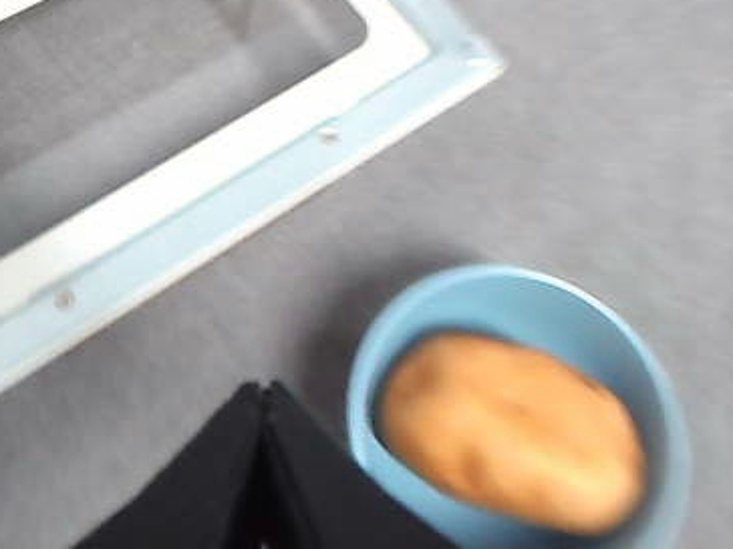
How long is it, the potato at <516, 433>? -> 9.4 cm
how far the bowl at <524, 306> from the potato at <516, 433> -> 5.6 cm
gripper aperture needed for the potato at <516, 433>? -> 5.9 cm
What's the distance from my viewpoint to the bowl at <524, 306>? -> 35.3 cm
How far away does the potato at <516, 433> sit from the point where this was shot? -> 31.8 cm
